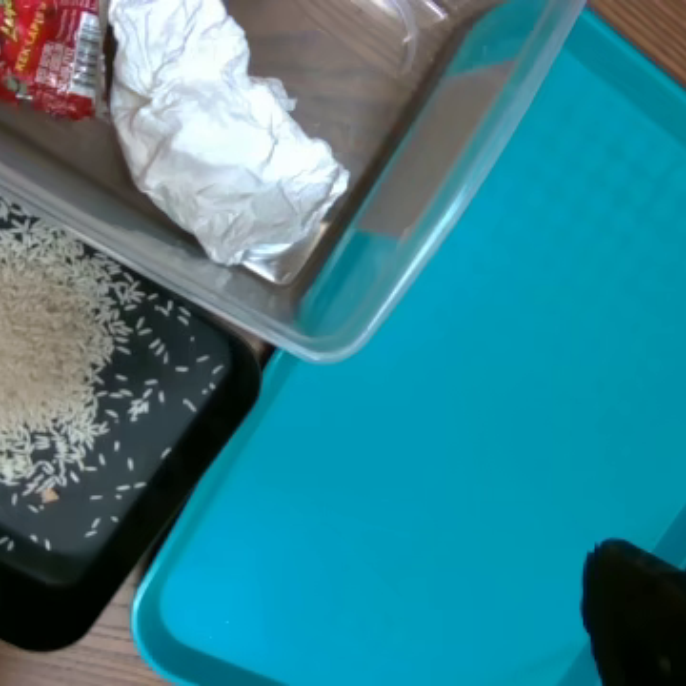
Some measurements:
Question: In this picture, the white tissue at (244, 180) is left of the gripper or right?
Answer: Left

Question: How far do the fingertips need to slide left or right to match up with the red snack wrapper?
Answer: Left: 11.0 centimetres

Question: which way in the cam pic up or down so the jaws face the white tissue
Answer: Up

Question: L/R offset to the teal tray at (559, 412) from the tips?
Answer: Right: 15.7 centimetres

